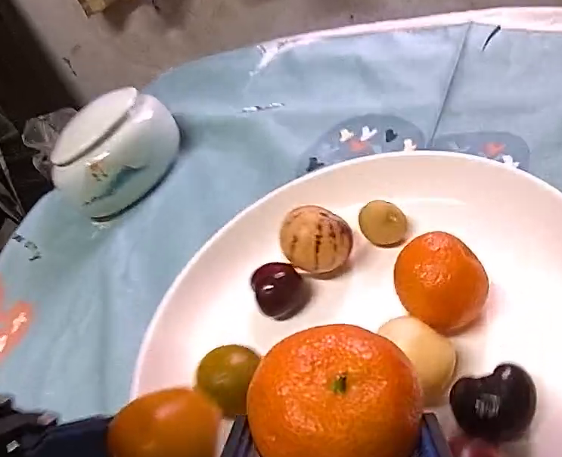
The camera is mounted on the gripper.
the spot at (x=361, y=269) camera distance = 261 mm
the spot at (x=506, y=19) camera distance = 388 mm
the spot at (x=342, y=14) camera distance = 965 mm
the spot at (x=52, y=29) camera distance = 1321 mm
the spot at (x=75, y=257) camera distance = 430 mm
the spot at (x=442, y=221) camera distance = 252 mm
